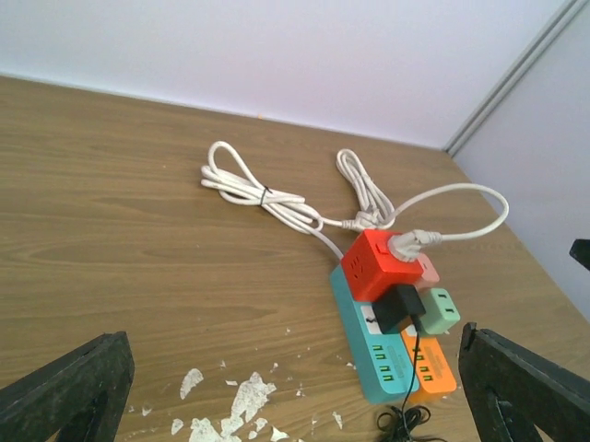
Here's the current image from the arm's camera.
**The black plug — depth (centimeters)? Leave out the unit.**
37.0

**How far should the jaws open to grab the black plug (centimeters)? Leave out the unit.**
5.2

